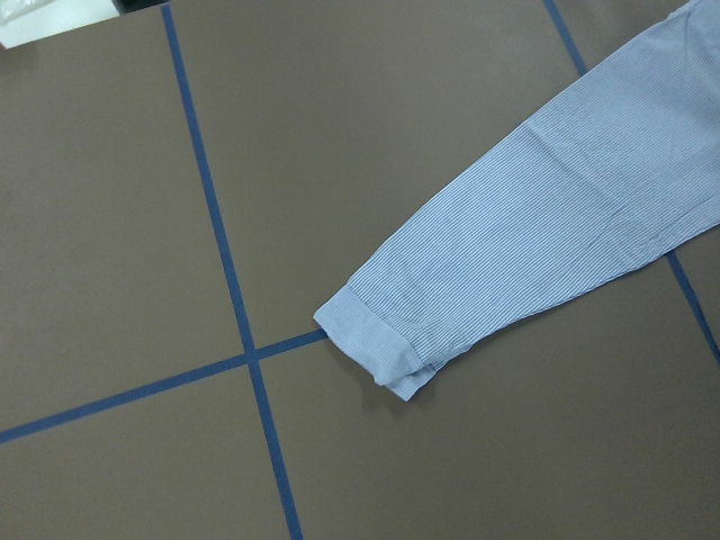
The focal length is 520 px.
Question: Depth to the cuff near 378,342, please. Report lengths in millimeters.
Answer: 459

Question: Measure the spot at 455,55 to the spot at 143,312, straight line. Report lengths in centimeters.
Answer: 40.7

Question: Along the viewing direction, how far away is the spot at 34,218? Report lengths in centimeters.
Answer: 51.2

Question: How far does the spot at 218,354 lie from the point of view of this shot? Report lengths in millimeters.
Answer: 474

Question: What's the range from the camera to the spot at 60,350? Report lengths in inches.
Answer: 18.8

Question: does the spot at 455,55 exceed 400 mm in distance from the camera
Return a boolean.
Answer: True

